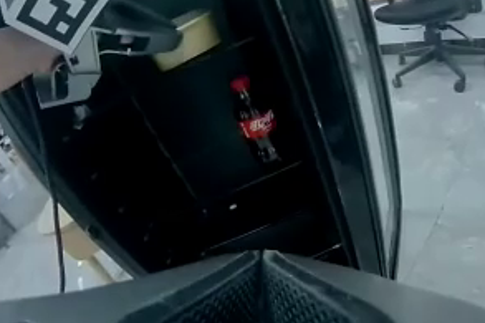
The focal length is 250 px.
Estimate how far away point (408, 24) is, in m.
1.12
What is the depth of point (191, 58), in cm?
32.3
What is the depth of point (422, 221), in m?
0.68
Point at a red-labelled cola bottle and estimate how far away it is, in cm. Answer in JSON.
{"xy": [257, 121], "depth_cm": 38.2}
